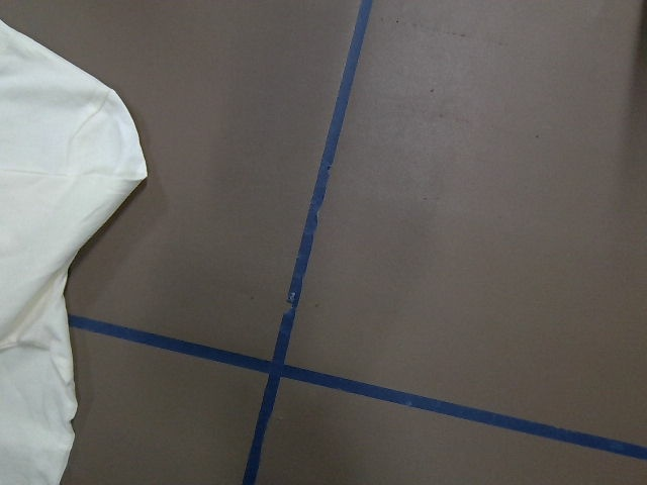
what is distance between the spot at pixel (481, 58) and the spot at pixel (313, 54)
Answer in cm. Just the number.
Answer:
15.0
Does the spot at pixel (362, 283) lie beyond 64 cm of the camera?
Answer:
no
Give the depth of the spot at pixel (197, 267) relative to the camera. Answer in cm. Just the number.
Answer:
39.5
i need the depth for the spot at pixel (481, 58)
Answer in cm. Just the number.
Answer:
41.7
